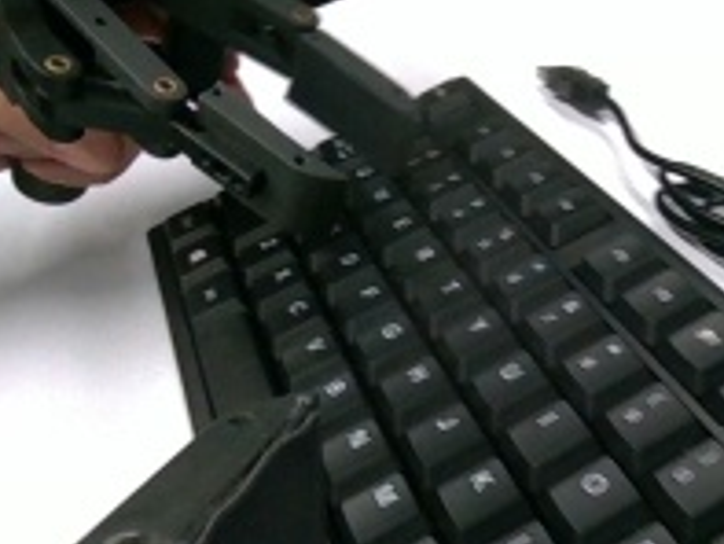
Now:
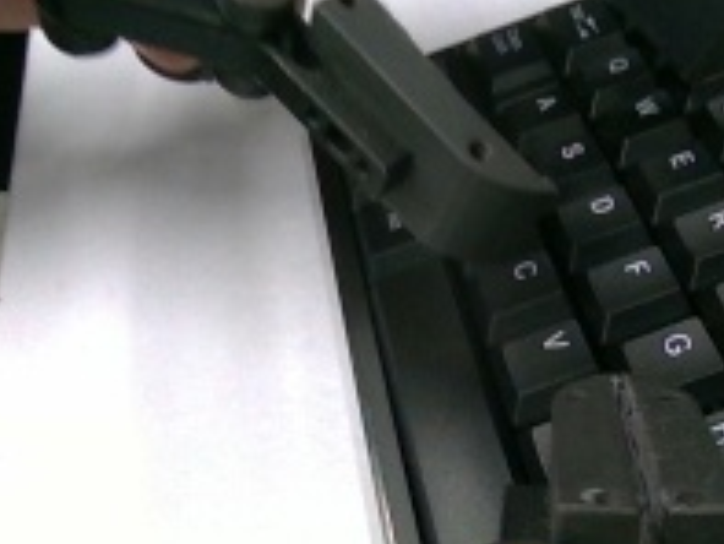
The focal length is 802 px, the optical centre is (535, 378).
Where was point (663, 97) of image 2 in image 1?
[393, 187]
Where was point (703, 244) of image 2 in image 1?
[413, 271]
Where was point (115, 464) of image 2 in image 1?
[11, 498]
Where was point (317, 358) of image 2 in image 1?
[163, 399]
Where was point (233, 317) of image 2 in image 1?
[99, 385]
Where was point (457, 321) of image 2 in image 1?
[252, 346]
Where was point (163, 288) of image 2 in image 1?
[43, 376]
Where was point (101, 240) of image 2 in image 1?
out of view
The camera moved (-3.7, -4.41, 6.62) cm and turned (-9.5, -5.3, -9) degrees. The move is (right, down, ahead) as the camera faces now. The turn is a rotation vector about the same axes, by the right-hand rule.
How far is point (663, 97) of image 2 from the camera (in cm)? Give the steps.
In image 1: (393, 187)
Lens distortion: small
With the camera's turn undone = (393, 187) rotated by (9.5, 5.3, 9) degrees = (506, 27)
Shift in x = 506 − 663 = -157 px
Pixels from centre = 506 − 535 = -29 px
Depth = (focal length × move right − pixels from centre × move ahead) / shift = (802 × (-3.7) − (-29) × 6.62) / (-157) = (-2967.4 − (-191.98)) / (-157) = -2775.42 / (-157) = 17.7 cm
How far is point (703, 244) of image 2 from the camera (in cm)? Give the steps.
In image 1: (413, 271)
Lens distortion: small
With the camera's turn undone = (413, 271) rotated by (9.5, 5.3, 9) degrees = (514, 121)
Shift in x = 514 − 703 = -189 px
Pixels from centre = 514 − 535 = -21 px
Depth = (focal length × move right − pixels from centre × move ahead) / shift = (802 × (-3.7) − (-21) × 6.62) / (-189) = (-2967.4 − (-139.02)) / (-189) = -2828.38 / (-189) = 15.0 cm
